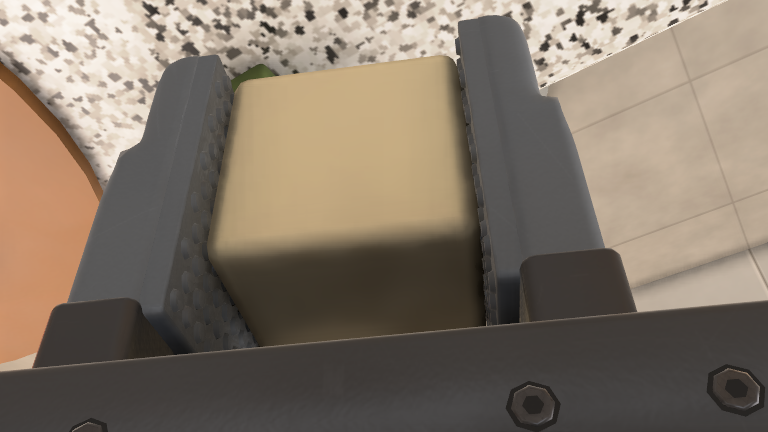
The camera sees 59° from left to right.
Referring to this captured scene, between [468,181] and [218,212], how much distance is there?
3.7cm

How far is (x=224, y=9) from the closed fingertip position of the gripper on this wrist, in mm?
164

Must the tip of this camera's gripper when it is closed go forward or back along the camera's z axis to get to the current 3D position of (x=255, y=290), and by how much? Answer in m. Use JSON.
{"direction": "back", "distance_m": 0.027}

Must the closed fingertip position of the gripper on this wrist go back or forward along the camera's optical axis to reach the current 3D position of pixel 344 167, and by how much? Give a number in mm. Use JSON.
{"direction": "back", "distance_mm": 27}

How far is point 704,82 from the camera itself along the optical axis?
1.232 m

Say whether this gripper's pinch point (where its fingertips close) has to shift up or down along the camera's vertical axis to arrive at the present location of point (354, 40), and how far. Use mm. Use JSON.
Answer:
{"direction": "up", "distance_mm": 54}

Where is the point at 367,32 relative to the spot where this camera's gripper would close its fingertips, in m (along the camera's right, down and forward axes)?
(-0.001, -0.057, 0.151)

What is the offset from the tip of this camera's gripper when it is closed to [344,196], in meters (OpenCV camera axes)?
(0.000, 0.016, -0.031)

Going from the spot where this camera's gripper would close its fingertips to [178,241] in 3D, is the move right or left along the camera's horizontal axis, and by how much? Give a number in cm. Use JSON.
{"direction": "left", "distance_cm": 2.2}

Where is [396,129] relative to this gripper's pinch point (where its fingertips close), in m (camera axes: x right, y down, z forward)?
(0.007, 0.005, -0.023)

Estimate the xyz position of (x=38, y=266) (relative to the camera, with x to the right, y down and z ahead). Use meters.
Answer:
(-0.191, 0.028, 0.377)

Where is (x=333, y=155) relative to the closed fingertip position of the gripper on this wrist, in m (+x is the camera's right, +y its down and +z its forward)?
(-0.002, 0.009, -0.025)

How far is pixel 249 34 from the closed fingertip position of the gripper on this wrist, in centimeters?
16.7

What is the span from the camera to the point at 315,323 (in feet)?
0.364

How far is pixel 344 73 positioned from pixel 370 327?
4.3 centimetres

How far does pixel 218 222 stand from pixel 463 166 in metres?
0.037

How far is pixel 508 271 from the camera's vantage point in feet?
0.264

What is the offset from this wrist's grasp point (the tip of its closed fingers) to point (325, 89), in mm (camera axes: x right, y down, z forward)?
(-4, -3, -15)

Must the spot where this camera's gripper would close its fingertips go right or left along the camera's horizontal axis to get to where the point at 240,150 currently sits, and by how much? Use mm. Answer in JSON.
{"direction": "left", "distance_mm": 17}

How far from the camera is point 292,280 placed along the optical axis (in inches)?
3.99
